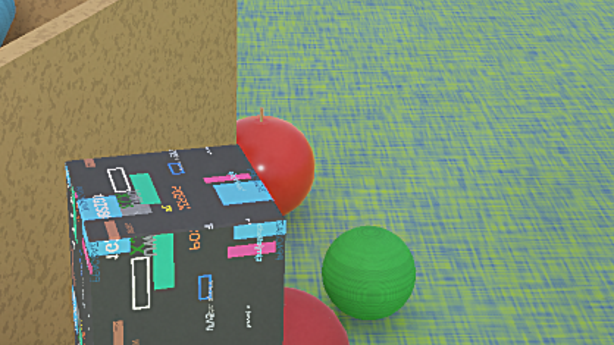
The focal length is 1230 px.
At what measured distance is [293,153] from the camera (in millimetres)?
842

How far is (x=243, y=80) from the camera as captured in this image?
112.3 centimetres

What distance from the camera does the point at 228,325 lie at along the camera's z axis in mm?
446

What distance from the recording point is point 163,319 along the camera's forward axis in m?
0.44

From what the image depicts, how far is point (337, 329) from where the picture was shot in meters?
0.64

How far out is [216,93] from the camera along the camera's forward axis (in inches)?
29.43

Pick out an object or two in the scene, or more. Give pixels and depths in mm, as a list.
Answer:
- ball (369, 272): 726 mm

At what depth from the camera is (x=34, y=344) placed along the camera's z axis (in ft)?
1.94
